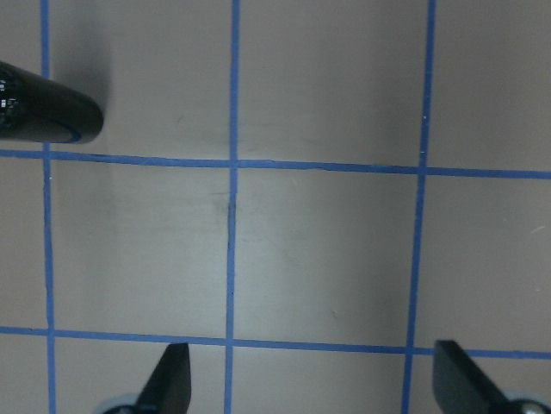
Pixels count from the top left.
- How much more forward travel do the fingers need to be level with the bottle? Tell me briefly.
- Along the gripper's pointing direction, the bottle lies ahead of the fingertips by 9.3 in.
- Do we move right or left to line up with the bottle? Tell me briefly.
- Aligning the TCP with the bottle requires a shift to the left.
